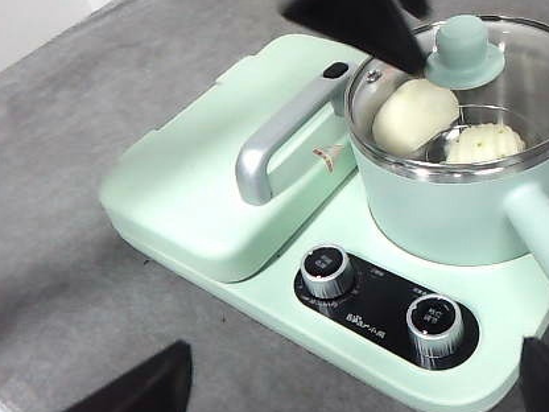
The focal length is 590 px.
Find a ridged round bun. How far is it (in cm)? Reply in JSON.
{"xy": [487, 144], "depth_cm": 37.7}
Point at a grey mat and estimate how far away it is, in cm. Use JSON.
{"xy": [81, 112], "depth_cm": 72.6}
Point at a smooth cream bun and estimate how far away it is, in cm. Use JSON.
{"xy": [413, 115], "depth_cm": 41.2}
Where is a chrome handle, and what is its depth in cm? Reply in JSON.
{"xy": [276, 141], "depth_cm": 41.7}
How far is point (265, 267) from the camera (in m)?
0.428
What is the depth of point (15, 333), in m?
0.507
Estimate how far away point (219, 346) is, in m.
0.457
